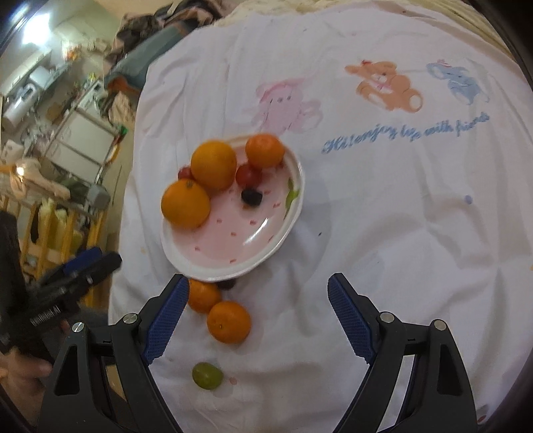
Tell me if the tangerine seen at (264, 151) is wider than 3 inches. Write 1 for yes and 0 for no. 0
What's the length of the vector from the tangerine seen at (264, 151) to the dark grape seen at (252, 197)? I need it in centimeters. approximately 5.4 centimeters
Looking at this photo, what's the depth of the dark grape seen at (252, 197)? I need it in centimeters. approximately 23.2 centimeters
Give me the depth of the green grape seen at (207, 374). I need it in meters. approximately 0.164 meters
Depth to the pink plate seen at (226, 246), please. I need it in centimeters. approximately 23.7 centimeters
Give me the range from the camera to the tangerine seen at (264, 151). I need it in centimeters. approximately 21.2 centimeters
